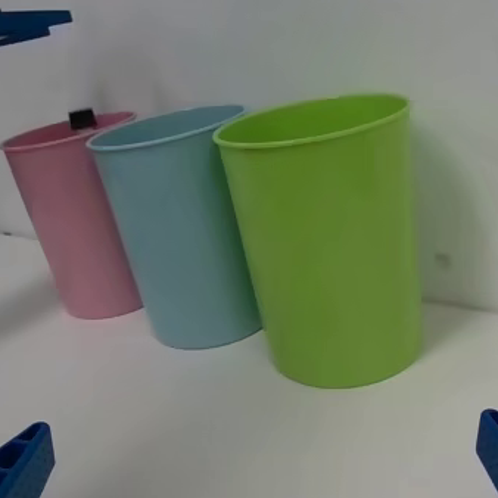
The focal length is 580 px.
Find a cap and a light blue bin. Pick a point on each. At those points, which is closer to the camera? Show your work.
Cap: pixel (81, 114), depth ≈ 68.7 cm
Light blue bin: pixel (180, 227), depth ≈ 54.3 cm
Compare the depths: 54.3 < 68.7
Answer: light blue bin
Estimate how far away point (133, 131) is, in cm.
62.5
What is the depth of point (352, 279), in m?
0.461
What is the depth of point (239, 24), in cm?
60.6
